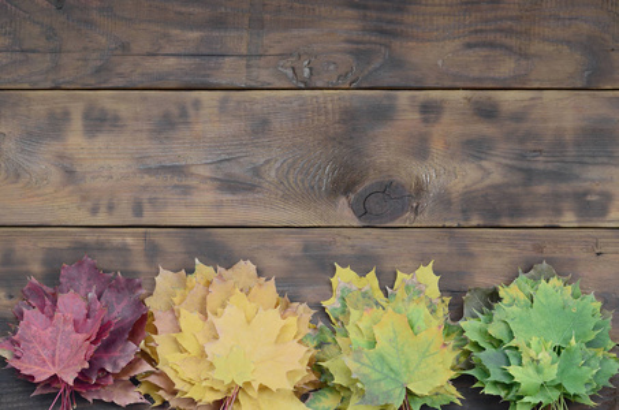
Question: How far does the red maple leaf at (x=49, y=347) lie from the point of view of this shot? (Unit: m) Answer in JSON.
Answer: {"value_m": 0.889}

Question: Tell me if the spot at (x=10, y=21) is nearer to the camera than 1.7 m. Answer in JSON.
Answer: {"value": true}

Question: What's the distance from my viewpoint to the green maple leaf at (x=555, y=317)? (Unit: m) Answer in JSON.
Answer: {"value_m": 0.900}

